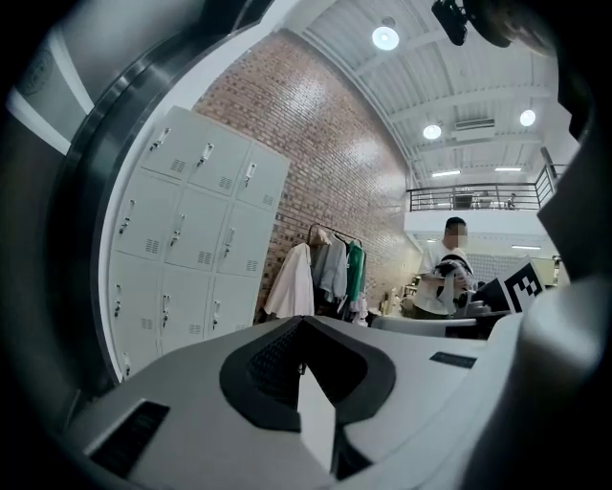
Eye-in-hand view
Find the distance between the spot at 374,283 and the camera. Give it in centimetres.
Estimated at 297 centimetres.
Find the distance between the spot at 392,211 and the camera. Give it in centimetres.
Estimated at 347 centimetres.
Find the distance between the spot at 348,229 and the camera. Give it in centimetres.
Estimated at 220 centimetres.
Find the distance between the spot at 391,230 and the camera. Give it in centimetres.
Estimated at 348 centimetres.
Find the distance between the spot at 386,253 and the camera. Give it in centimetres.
Estimated at 331 centimetres.
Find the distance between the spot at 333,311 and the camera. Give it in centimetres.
Estimated at 177 centimetres.
